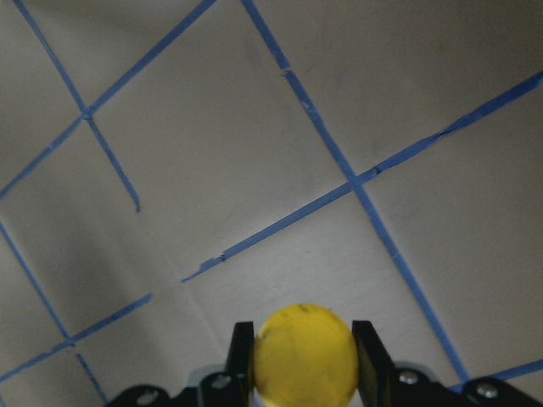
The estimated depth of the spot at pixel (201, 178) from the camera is 45.4 centimetres.
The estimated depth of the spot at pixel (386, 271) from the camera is 40.7 centimetres.
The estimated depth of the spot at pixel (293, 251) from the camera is 43.6 centimetres.
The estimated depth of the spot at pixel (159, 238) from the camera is 49.3 centimetres.
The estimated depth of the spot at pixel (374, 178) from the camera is 38.9 centimetres.
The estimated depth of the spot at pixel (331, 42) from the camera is 37.3 centimetres.
